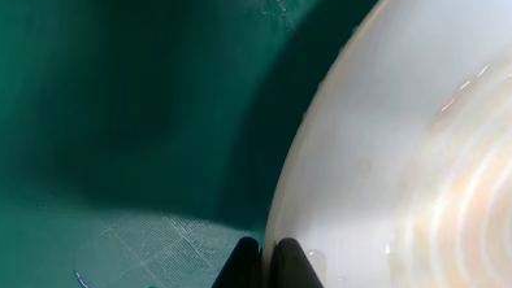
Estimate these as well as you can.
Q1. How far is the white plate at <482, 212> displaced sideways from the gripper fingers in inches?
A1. 2.3 inches right.

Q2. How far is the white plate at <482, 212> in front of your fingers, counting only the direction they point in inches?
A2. 0.7 inches.

